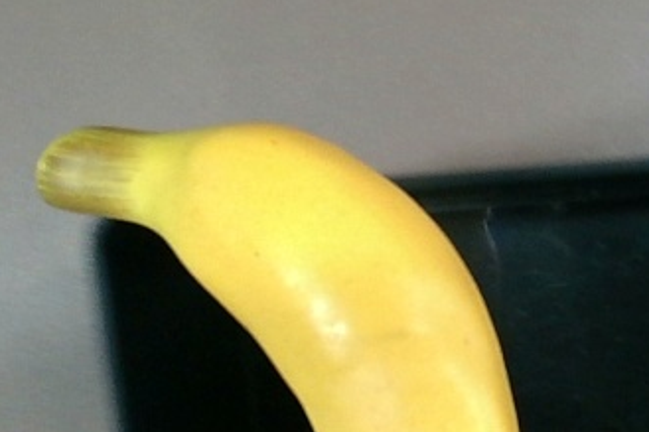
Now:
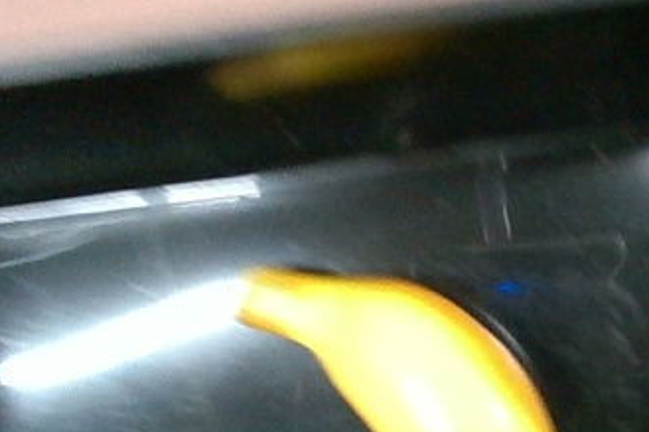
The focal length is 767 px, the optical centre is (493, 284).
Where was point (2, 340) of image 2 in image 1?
hidden
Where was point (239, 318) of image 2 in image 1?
hidden
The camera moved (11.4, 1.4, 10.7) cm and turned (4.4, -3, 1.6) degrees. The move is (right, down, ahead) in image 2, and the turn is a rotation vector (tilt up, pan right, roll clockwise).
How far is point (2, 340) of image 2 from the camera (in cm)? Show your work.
In image 1: hidden, so can't triangulate
Depth ≈ 22.3 cm
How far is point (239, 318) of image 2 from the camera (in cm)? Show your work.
In image 1: hidden, so can't triangulate
Depth ≈ 20.8 cm
